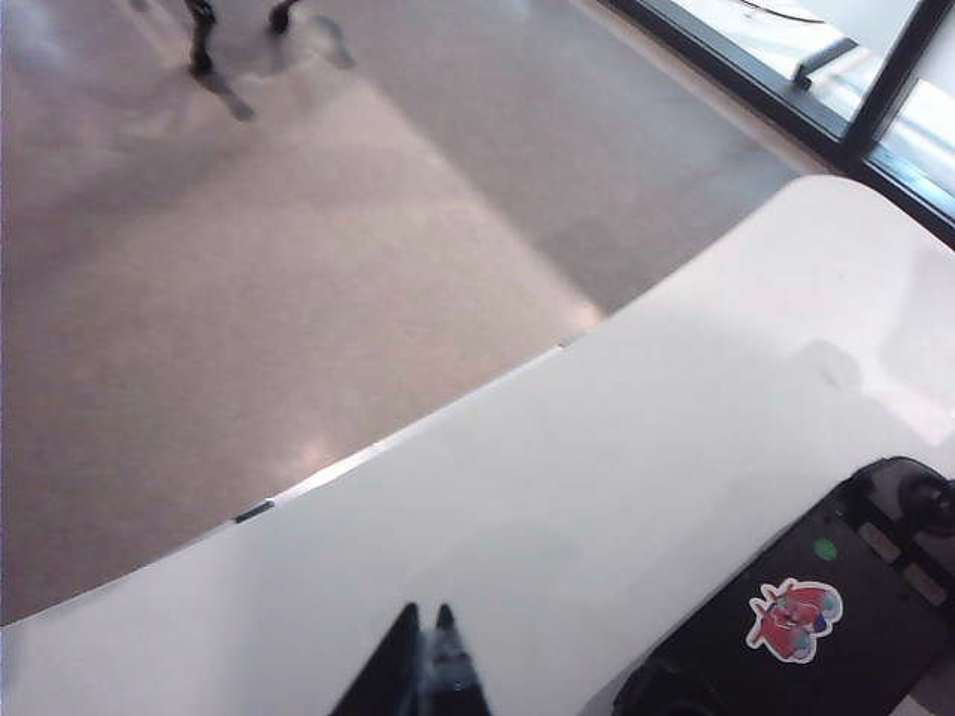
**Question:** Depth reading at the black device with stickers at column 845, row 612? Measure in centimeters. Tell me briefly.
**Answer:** It's about 31.0 centimetres away.

